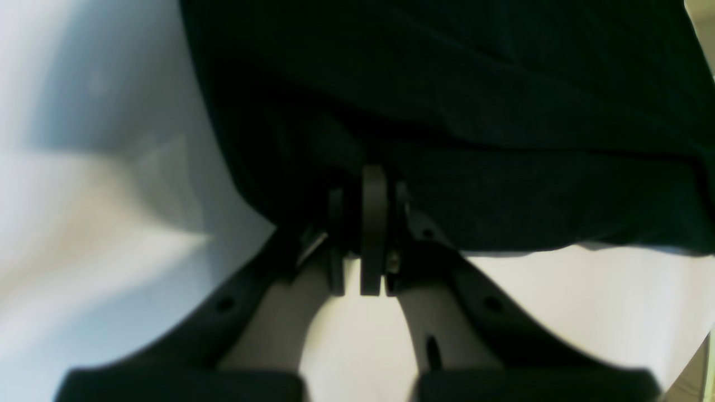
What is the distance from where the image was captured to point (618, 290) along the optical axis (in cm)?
22.1

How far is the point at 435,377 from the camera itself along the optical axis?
43 mm

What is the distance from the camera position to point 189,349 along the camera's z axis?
0.05m

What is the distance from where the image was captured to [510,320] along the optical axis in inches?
2.32

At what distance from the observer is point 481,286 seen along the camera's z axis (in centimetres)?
6.7

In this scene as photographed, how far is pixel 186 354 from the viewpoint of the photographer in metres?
0.05

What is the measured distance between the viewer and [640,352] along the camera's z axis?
0.760 ft

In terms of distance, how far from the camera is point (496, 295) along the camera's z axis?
6.5 centimetres

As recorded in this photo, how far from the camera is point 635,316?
9.04 inches
